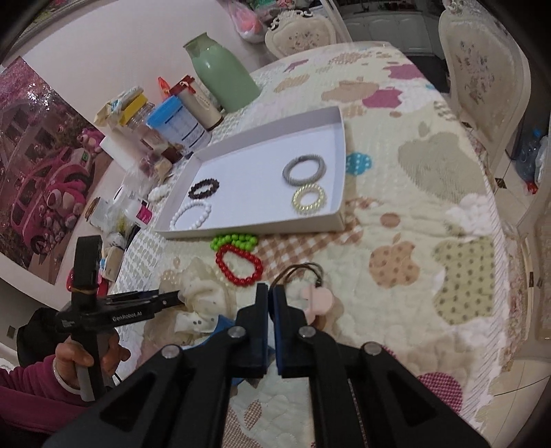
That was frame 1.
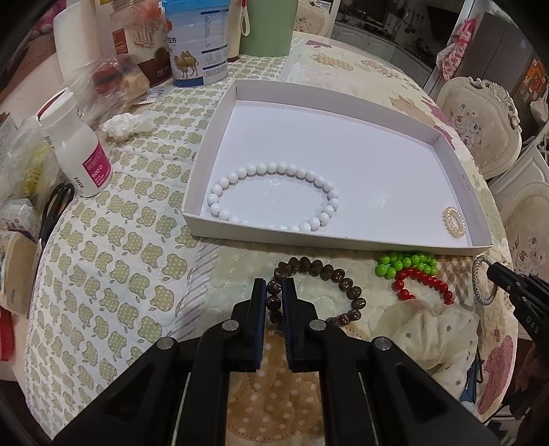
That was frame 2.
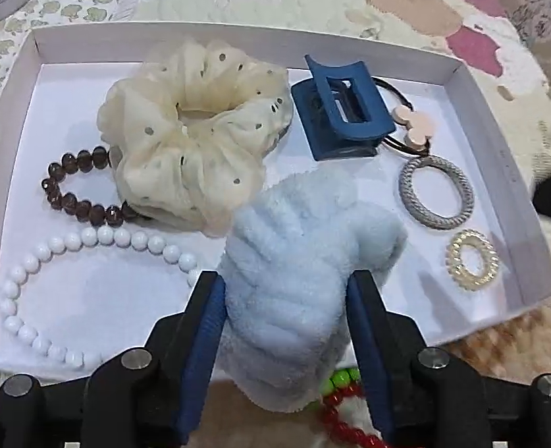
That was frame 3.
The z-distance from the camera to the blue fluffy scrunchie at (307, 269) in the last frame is 108mm.
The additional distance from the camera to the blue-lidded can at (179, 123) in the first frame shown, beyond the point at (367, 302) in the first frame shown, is 288mm.
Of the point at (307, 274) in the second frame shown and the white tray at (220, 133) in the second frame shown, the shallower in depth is the point at (307, 274) in the second frame shown.
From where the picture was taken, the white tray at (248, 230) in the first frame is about 252mm away.
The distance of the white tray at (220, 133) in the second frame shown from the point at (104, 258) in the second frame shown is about 165mm.
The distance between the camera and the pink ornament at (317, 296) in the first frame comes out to 168mm.
